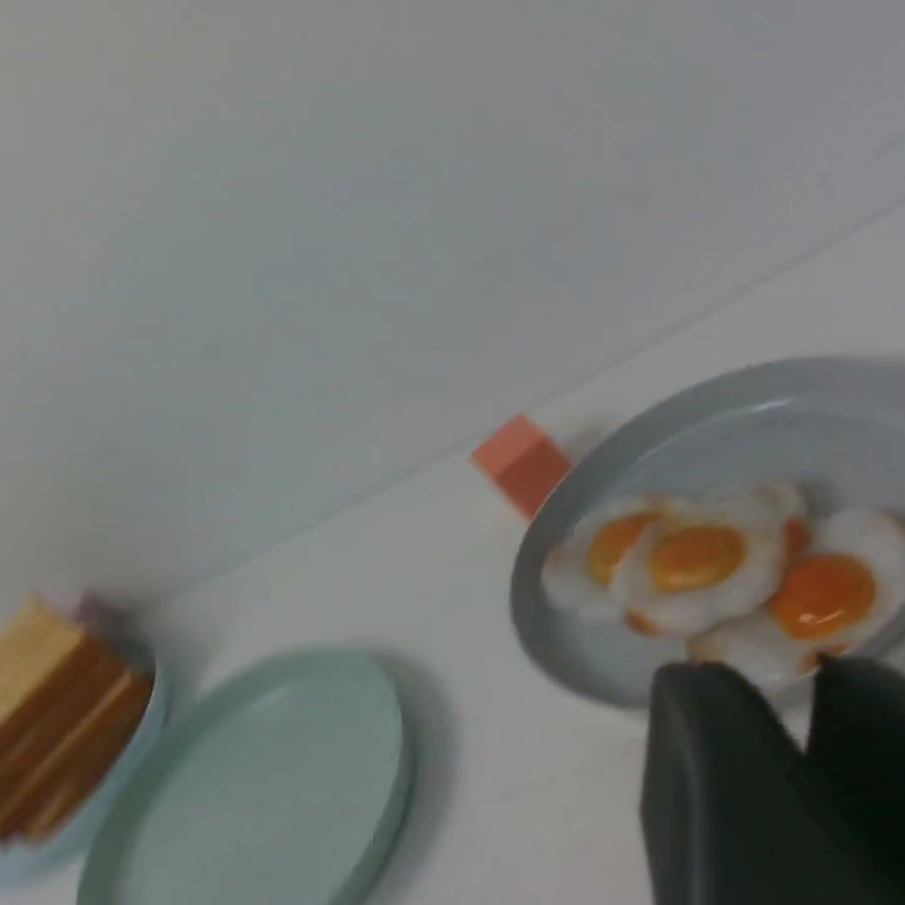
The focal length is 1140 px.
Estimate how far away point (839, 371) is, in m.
0.486
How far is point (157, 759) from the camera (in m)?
0.588
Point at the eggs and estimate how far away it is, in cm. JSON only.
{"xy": [699, 558], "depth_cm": 44.7}
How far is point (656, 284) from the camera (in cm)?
59.5
